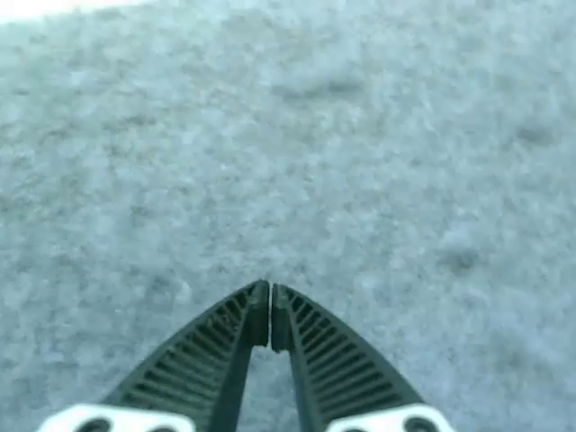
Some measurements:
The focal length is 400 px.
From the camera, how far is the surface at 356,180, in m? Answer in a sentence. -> The depth of the surface at 356,180 is 0.153 metres.
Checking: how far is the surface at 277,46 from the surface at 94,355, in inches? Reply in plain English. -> Straight-line distance, the surface at 277,46 to the surface at 94,355: 5.4 inches.
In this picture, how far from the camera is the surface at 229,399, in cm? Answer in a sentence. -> In camera coordinates, the surface at 229,399 has a depth of 8.9 centimetres.
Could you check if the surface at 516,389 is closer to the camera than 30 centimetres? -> yep
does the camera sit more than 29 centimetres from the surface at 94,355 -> nope
